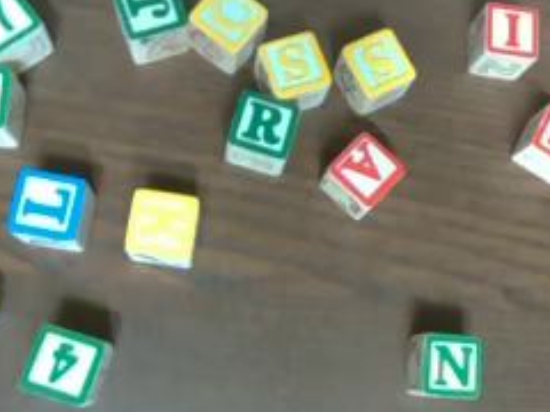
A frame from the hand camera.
In this image, is the yellow cube seen at (166, 211) narrower than 0.01m? (Y/N)
Answer:
N.
Find the depth of the yellow cube seen at (166, 211).
Answer:
Maybe 0.347m.
